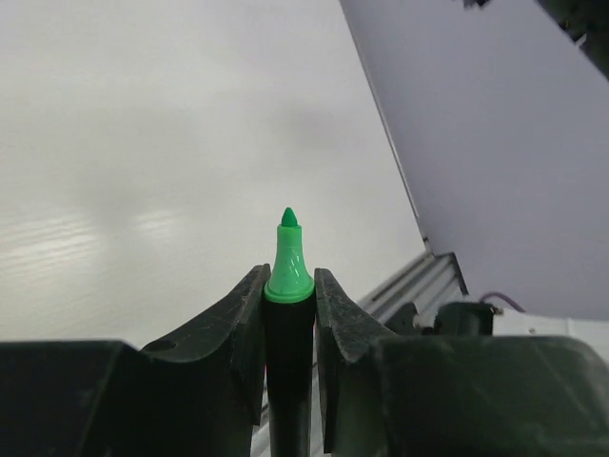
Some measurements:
Is the spot at pixel (102, 15) nearer the camera than the spot at pixel (316, 184), or is it the reverse?
That would be the spot at pixel (102, 15).
Is the spot at pixel (122, 232) nearer the camera than the spot at pixel (389, 402), or is it the reverse?
That would be the spot at pixel (389, 402).
Is the spot at pixel (461, 239) nearer the camera than the spot at pixel (174, 82), or is it the reverse?
That would be the spot at pixel (174, 82).
the spot at pixel (437, 117) further than 500 mm from cam
Yep
Distance, the spot at pixel (102, 15) to the spot at pixel (437, 117)? A rough figure will do.
About 544 mm, straight-line.
What is the true 3D distance from the spot at pixel (174, 82) to the spot at pixel (461, 239)? A rough figure will do.
I'd say 568 mm.
